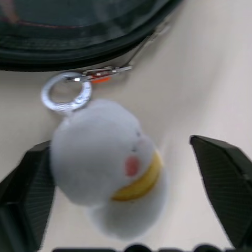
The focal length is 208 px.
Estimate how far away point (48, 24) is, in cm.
8.4
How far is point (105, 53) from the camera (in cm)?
10.0
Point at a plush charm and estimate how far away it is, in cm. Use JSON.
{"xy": [108, 163], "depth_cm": 8.0}
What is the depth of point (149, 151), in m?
0.090
